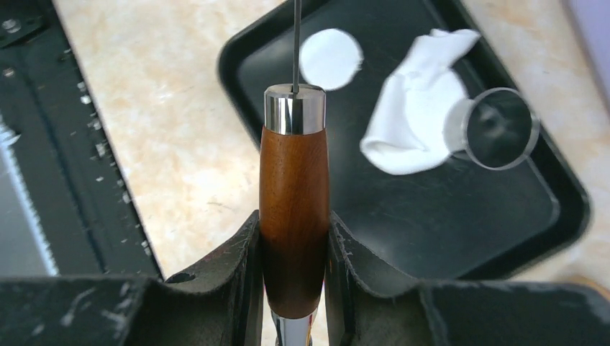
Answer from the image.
Q1. hey which is further back, the wooden handle at (x=295, y=203) or the black tray at (x=462, y=221)
A1. The black tray.

Q2. the wooden handle at (x=295, y=203), width
A rough figure will do.
A2. About 1 inch.

